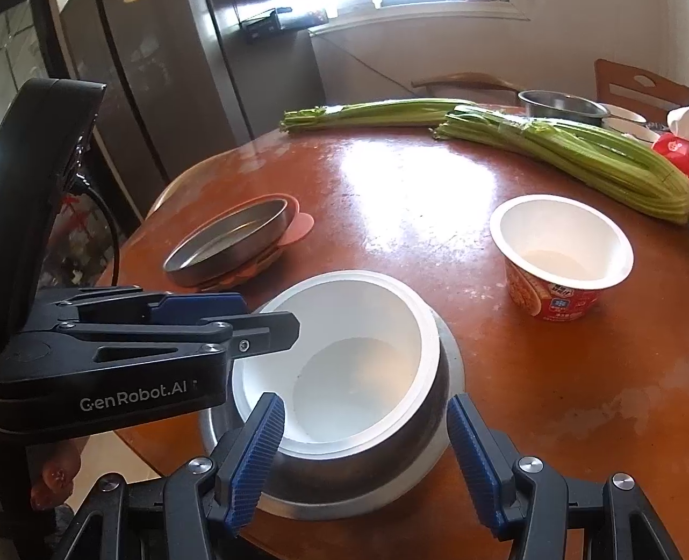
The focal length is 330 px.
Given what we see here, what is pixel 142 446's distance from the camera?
20.1cm

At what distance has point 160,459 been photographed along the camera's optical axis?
190 millimetres

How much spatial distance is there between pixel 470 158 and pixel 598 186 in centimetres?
18.0

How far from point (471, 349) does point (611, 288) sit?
14.1 cm

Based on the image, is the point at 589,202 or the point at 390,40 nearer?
the point at 589,202

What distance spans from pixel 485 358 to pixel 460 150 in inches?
14.02

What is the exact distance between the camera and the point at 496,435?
0.273 ft

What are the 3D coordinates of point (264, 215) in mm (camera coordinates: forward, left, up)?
(355, 88, 71)

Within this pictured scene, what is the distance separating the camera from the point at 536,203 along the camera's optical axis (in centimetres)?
22.7

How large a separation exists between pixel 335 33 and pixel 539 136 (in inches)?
49.33

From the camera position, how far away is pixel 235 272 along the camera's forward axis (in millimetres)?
265

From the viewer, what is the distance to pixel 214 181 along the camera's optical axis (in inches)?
22.51

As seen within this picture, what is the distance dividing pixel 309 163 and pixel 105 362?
1.602 ft

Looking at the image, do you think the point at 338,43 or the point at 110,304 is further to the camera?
the point at 338,43

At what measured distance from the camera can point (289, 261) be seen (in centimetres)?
32.1

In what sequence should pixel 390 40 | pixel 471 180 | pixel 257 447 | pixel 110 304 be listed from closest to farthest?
pixel 257 447 → pixel 110 304 → pixel 471 180 → pixel 390 40

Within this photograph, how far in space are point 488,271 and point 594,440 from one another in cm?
15.7

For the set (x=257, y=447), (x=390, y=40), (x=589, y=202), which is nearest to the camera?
(x=257, y=447)

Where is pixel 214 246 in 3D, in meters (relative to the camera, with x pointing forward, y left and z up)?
(0.349, 0.144, 0.039)

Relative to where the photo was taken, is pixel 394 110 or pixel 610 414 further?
pixel 394 110

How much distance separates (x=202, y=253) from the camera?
349mm

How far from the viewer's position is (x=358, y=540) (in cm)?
13.4

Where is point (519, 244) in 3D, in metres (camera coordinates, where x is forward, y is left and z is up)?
(0.243, -0.141, 0.032)
